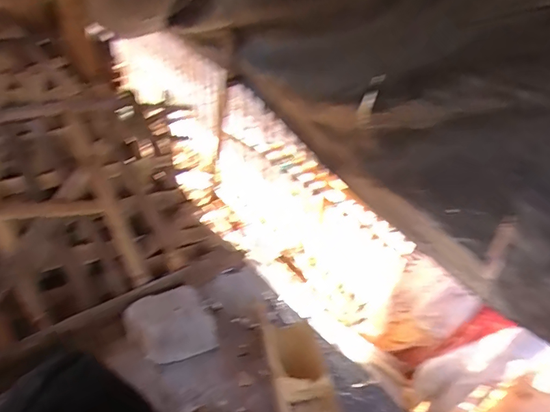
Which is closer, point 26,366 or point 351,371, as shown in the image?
point 26,366

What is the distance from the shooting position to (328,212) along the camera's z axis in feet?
6.05

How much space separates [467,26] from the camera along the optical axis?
2.878 ft

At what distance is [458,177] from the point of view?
101.0 centimetres

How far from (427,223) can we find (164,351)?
76.4 cm

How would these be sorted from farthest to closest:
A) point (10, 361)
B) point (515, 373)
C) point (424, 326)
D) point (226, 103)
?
point (226, 103), point (424, 326), point (515, 373), point (10, 361)

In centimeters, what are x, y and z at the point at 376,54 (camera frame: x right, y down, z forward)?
(29.5, -43.8, 124.0)

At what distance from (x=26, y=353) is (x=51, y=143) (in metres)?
0.42

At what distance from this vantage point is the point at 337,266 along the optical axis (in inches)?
75.56

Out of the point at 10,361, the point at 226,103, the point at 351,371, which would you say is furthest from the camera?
the point at 226,103

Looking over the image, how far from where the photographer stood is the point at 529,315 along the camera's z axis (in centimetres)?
96.8

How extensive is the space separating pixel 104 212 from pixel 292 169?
3.798ft

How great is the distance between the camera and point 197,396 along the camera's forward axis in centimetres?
71.9

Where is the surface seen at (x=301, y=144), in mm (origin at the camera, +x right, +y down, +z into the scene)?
(124, -281, 1961)

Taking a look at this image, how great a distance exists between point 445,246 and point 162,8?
6.040 ft

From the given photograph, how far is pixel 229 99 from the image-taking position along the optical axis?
2413 mm

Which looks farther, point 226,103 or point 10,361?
point 226,103

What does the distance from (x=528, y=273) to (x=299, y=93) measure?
948 mm

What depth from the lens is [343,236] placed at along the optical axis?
1.86 meters

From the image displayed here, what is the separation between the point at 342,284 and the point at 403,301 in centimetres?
55.3

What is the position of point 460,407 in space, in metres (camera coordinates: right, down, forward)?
(0.512, 0.557, 1.181)

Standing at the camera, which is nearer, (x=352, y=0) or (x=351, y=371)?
(x=351, y=371)

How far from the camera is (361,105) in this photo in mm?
1177
